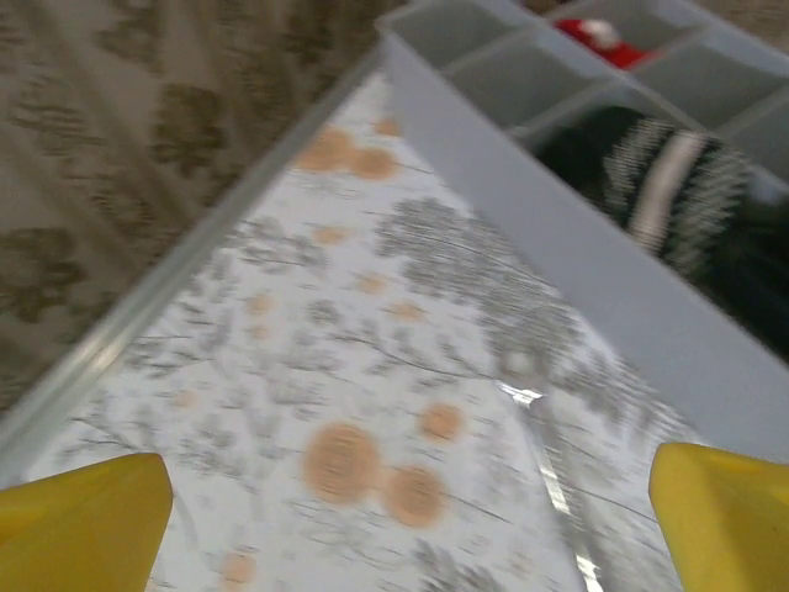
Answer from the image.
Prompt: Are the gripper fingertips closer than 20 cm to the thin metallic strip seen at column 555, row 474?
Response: yes

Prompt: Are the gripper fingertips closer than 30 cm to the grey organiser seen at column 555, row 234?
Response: yes

